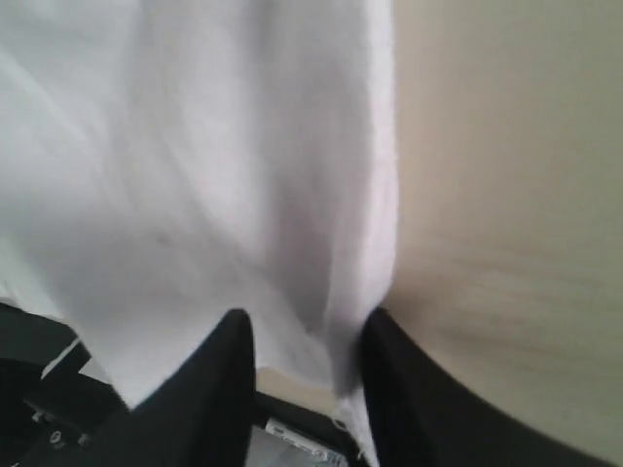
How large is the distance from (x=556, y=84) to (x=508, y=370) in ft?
0.231

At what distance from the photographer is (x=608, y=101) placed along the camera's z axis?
60 millimetres

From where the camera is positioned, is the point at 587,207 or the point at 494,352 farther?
the point at 494,352

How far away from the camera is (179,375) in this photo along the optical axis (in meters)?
0.085

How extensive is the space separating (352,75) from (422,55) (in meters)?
0.013

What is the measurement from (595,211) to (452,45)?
0.033 metres

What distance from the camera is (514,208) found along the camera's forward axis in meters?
0.076

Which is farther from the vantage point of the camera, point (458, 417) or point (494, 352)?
point (494, 352)

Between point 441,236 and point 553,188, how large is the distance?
21mm

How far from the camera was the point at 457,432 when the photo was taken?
0.071 metres

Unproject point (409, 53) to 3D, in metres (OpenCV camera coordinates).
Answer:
(0.014, -0.022, 0.066)

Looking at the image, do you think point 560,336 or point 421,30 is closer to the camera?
point 421,30

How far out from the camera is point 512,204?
75 millimetres

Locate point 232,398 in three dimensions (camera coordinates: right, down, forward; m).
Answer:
(-0.018, 0.042, 0.110)

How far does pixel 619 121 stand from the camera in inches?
2.41

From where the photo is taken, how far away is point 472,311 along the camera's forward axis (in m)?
0.097

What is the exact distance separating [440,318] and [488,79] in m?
0.058

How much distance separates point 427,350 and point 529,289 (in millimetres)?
22

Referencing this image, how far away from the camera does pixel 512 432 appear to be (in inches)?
2.66

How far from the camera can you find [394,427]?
104 millimetres

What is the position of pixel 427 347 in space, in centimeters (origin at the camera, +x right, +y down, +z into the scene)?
(2.3, 2.6, 9.5)
